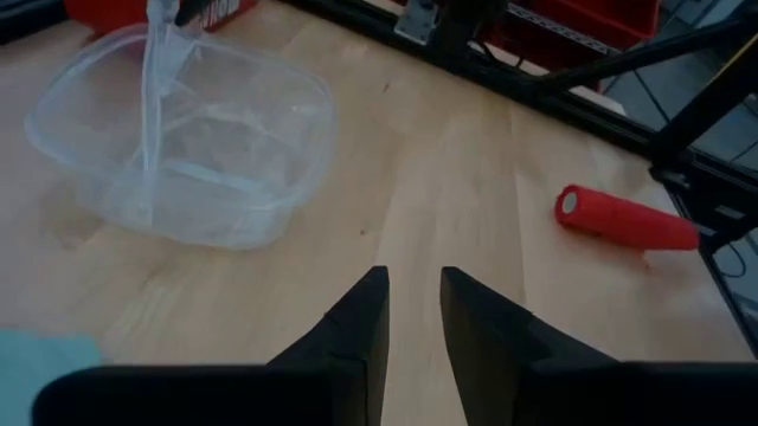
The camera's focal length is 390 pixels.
distance from fingertips to the empty tub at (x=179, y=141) (metres)	0.27
distance from fingertips to the bandage (metres)	0.36
